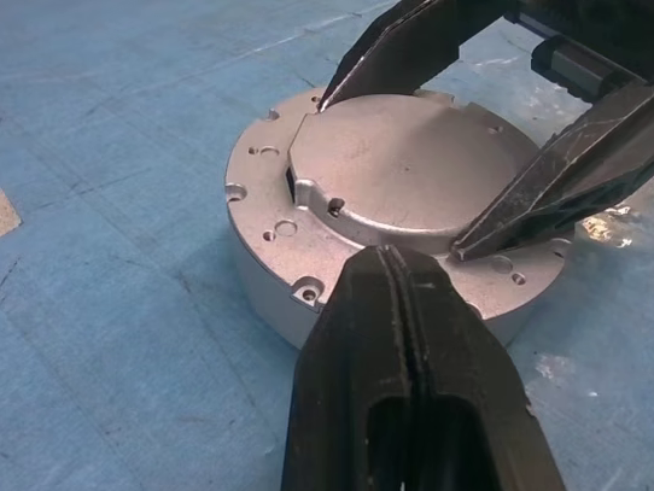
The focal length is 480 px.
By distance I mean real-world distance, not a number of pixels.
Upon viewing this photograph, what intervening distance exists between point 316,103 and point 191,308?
2.82 inches

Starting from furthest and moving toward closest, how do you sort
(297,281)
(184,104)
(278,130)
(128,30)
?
(128,30) > (184,104) > (278,130) > (297,281)

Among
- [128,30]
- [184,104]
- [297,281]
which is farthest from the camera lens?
[128,30]

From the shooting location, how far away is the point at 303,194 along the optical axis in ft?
0.388

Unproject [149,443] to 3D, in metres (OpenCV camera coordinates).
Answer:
(-0.043, 0.048, 0.116)

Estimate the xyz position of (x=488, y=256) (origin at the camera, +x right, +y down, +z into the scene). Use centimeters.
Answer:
(3.8, 0.3, 11.3)

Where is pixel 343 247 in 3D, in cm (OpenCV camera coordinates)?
(0.4, 0.1, 11.3)

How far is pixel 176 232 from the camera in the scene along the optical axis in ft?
0.531

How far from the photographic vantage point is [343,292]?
3.04 inches

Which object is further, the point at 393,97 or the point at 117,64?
the point at 117,64

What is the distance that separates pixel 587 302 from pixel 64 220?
177mm

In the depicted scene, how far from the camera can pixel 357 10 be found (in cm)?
29.5

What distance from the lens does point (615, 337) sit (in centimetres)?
14.3

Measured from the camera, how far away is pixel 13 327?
0.453 ft

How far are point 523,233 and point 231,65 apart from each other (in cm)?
18.3

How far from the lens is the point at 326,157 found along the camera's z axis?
123 millimetres

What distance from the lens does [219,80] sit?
0.751 ft

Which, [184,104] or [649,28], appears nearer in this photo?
[649,28]

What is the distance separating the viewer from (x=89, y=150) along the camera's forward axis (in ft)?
0.629

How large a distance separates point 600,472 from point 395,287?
8.5cm

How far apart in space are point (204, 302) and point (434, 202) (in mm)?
74

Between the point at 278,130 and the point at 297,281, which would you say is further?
the point at 278,130

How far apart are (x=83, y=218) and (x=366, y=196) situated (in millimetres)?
107
